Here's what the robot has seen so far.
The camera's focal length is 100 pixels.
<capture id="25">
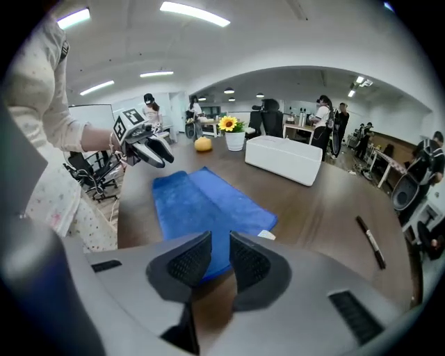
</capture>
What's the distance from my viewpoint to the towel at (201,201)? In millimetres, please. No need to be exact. 248
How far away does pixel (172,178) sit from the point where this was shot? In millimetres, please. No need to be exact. 338
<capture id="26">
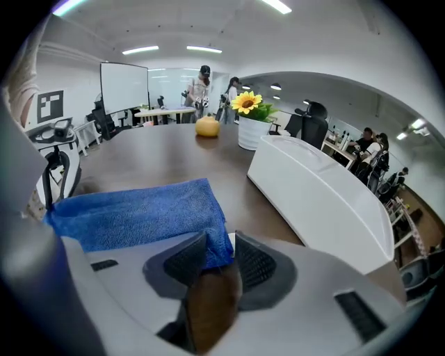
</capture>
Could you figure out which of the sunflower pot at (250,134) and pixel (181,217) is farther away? sunflower pot at (250,134)
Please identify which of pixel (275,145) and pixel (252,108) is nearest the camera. pixel (275,145)
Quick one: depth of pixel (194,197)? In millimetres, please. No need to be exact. 152
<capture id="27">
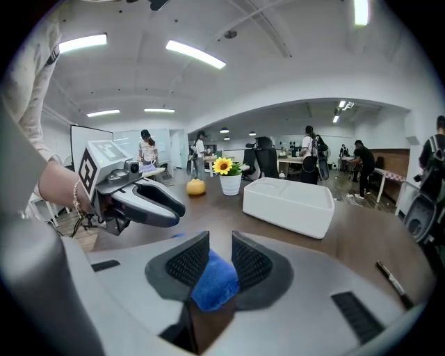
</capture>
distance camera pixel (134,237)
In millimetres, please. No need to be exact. 226
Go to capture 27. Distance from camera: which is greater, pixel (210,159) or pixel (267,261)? pixel (210,159)
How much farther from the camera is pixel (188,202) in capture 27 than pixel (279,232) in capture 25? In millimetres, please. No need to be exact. 281
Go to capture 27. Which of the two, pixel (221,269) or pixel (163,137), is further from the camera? pixel (163,137)
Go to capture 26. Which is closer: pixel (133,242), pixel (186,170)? pixel (133,242)
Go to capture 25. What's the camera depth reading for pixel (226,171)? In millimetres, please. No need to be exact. 372
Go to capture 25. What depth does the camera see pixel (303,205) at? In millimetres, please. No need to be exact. 215
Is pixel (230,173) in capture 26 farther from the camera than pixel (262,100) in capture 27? No
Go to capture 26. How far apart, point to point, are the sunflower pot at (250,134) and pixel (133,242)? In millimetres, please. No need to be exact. 370
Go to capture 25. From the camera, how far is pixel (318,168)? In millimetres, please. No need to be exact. 234
